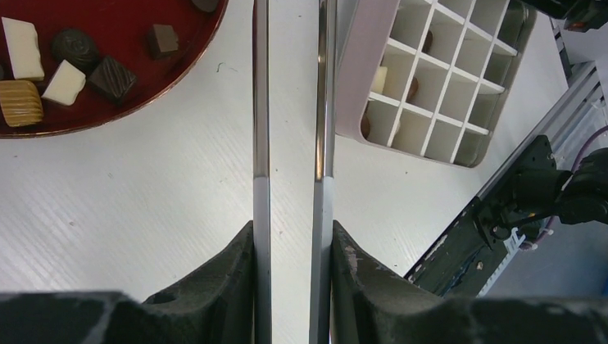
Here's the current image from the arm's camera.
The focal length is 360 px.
Q: Check whether the distance from the camera to the table @ (109,205) exceeds 510 mm.
A: no
Q: The tweezers @ (260,106) — depth?
A: Approximately 119 mm.
Q: Which lies at the greater depth: point (484,138) or the plate @ (109,16)?
A: Point (484,138), by depth.
